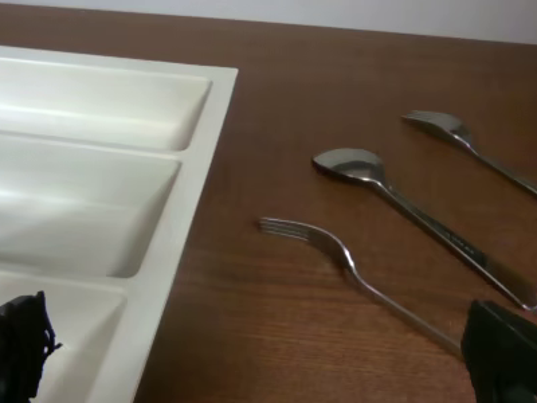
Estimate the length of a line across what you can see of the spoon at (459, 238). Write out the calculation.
Actual span ≈ 17.7 cm
Endpoints: (328, 150), (534, 289)
Apparent span = √((534 - 328)² + (289 - 150)²) = 249 px
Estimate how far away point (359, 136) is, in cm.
40.1
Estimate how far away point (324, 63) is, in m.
0.51
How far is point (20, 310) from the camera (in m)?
0.08
